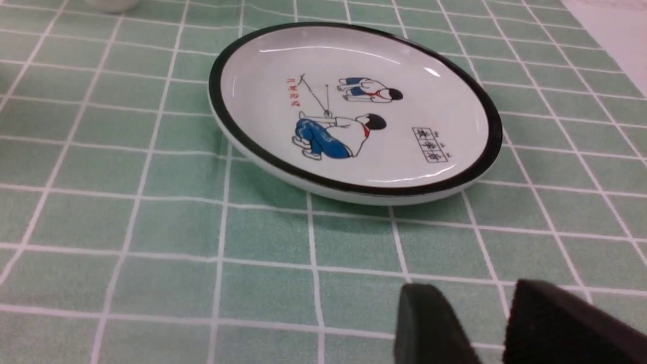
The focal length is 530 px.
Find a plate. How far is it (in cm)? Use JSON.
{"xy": [345, 108], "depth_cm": 37.2}
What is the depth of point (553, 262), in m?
0.301
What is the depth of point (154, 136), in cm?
33.4
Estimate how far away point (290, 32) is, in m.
0.407
